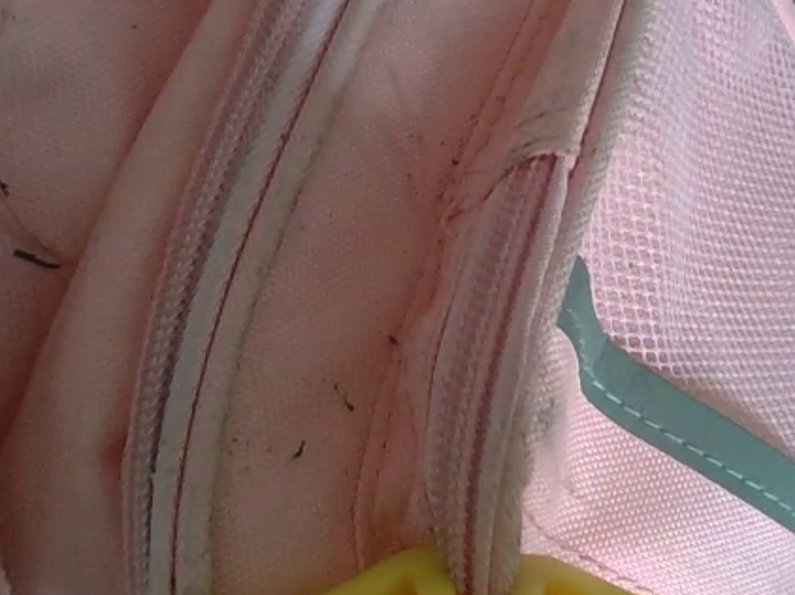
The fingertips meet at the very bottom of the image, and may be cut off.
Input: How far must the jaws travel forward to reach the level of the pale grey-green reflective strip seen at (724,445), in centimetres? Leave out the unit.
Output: 2.9
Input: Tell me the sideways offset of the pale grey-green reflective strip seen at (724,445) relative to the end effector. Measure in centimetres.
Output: right by 3.8
